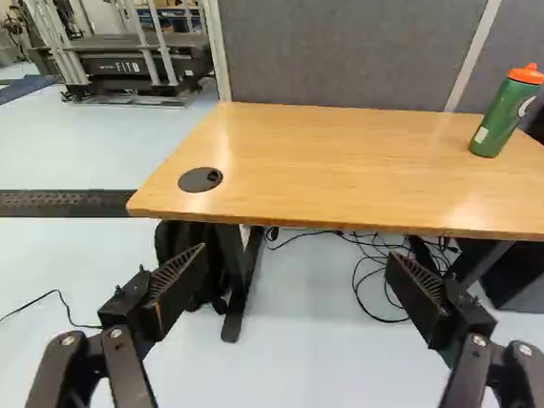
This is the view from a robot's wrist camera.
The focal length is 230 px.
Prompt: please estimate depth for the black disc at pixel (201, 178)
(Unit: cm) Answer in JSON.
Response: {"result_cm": 49.3}

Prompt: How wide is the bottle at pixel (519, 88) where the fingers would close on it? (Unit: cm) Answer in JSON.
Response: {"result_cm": 6.7}

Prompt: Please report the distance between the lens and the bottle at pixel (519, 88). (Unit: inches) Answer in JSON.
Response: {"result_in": 19.0}

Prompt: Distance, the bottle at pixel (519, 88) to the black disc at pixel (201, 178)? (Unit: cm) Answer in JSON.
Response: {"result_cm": 72.3}

